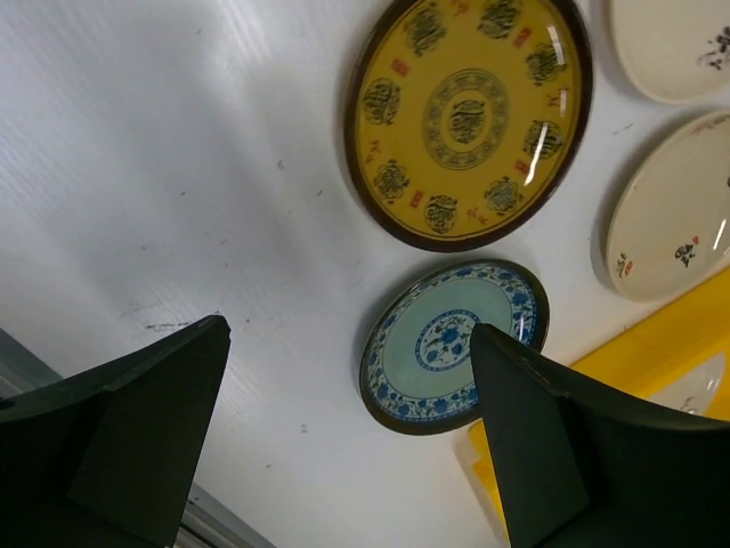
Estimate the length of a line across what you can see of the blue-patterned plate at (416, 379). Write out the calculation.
Actual size ≈ 14.7 cm
Edge pixels: (380, 421), (521, 267)
Size in pixels = √((521 − 380)² + (421 − 267)²) = 209 px
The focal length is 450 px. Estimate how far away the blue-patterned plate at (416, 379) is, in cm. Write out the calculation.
Depth = focal length × actual size / size in pixels = 450 × 14.7 / 209 = 31.7 cm
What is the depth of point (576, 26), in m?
0.24
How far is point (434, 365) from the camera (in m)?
0.33
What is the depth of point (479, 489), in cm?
44.3
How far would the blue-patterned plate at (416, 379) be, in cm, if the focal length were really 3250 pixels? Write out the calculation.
Depth = focal length × actual size / size in pixels = 3250 × 14.7 / 209 = 228.6 cm
